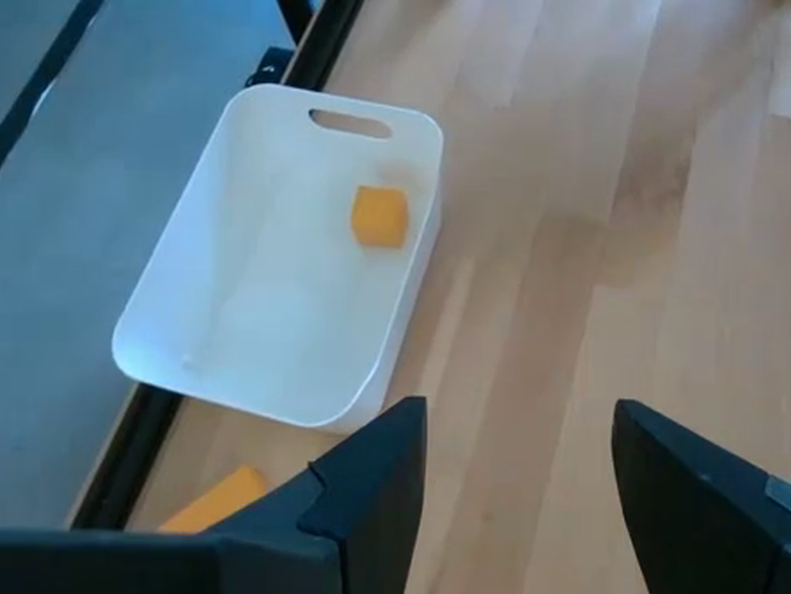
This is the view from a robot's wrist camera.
(1) Determine whether the gripper lies to the right or left of the white bin at (261,328) in image coordinates.
Solution: right
(2) From the gripper, is the block at (380,215) toward the right or left edge of the image?
Solution: left
(3) Which way in the image, up or down, should the robot move the white bin at (261,328) to put it at the block at (380,215)?
Solution: up
